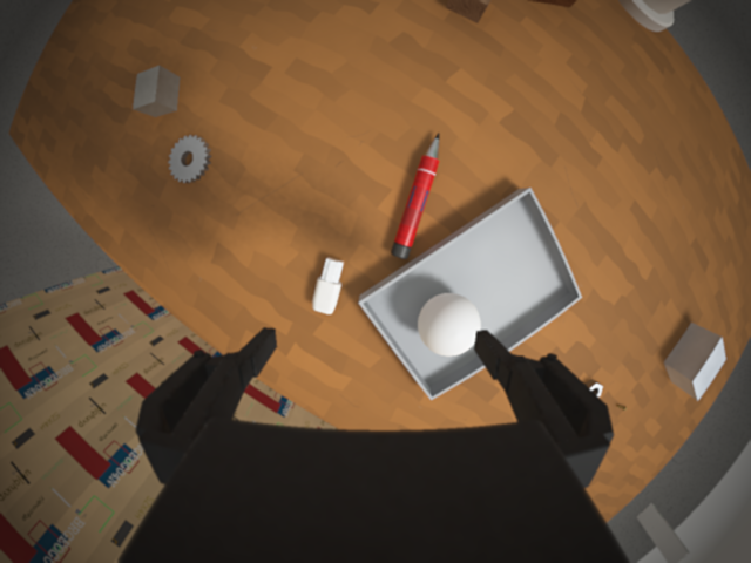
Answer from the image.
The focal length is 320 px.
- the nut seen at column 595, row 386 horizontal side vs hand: right
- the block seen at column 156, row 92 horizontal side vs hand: left
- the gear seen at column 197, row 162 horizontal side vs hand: left
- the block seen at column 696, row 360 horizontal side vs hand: right
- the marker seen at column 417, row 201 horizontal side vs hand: right
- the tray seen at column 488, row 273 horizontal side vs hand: right
